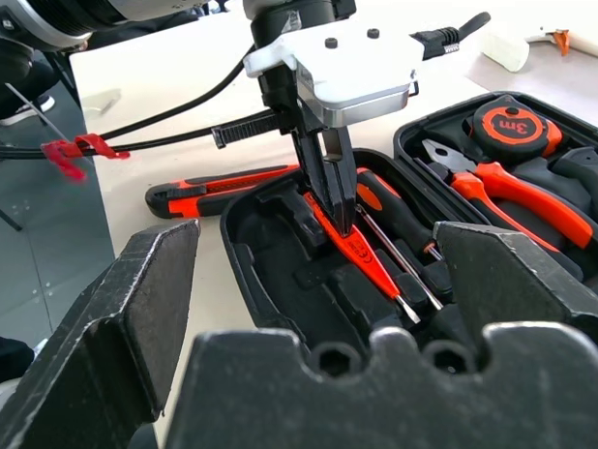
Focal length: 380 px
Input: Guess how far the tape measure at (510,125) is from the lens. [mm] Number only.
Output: 294
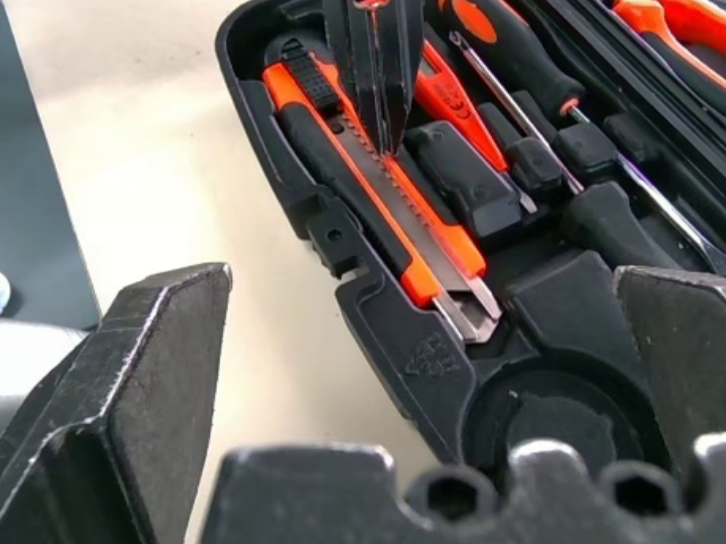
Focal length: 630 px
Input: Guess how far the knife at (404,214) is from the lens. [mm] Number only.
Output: 215
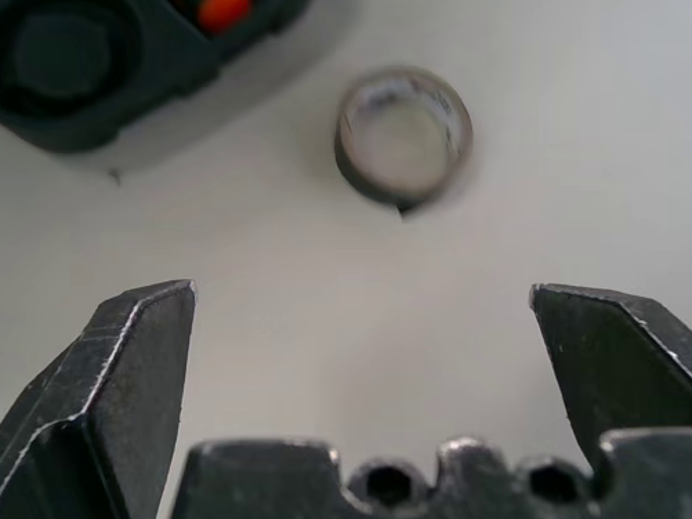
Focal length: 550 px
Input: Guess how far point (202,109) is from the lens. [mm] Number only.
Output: 213
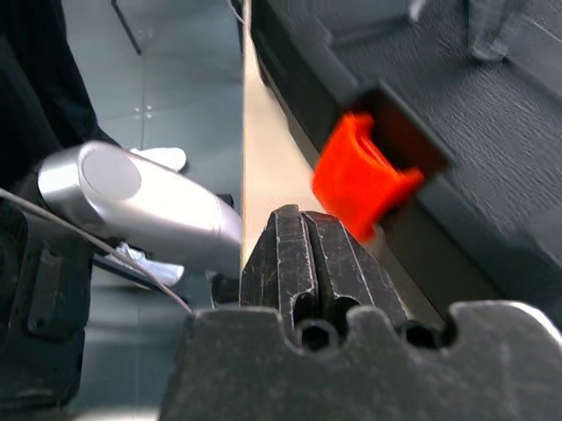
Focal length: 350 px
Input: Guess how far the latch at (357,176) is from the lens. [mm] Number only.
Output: 108
